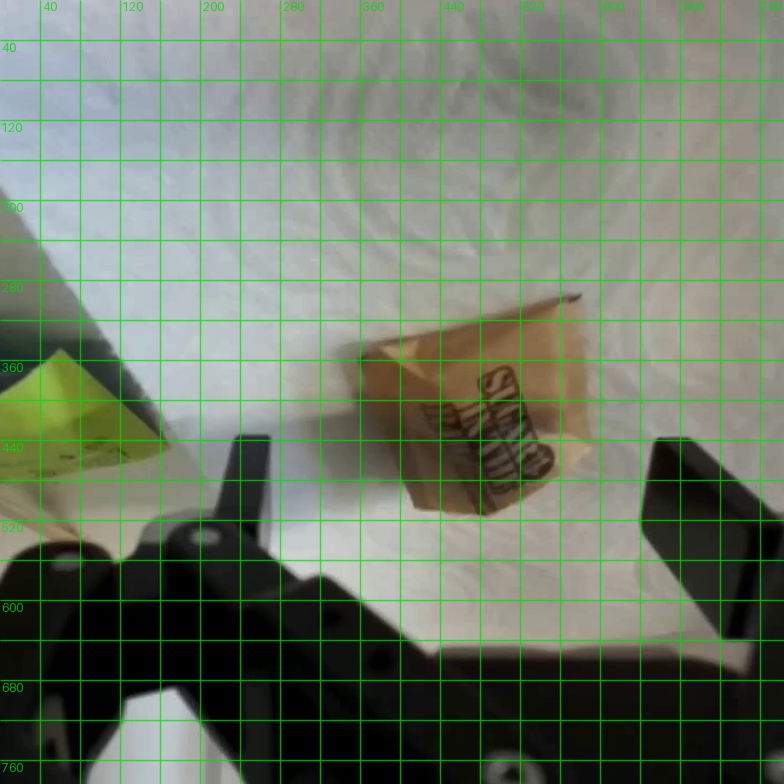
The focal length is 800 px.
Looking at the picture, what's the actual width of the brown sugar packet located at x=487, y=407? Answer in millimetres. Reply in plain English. That'd be about 44 mm.
